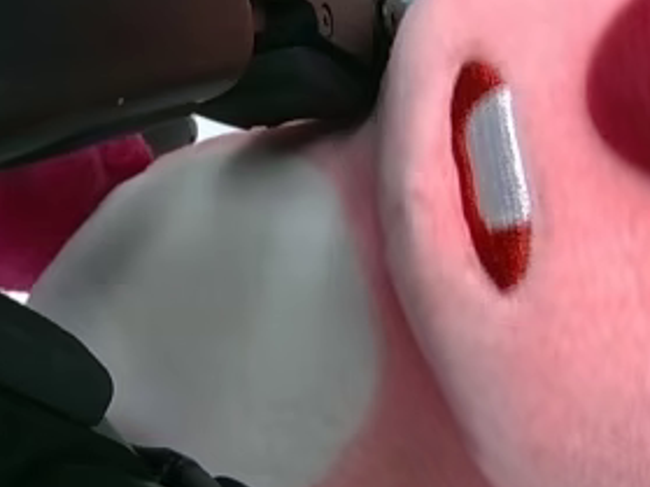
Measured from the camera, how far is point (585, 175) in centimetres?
9.2

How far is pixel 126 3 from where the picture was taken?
3.07 inches

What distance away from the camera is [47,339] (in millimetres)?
89

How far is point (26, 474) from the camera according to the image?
0.085 m

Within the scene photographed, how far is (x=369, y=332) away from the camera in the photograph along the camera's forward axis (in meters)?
0.110

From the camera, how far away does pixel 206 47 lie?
0.086m

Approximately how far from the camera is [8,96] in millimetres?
70

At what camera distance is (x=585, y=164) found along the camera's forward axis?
0.092 meters

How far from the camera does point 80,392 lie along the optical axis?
0.090 metres
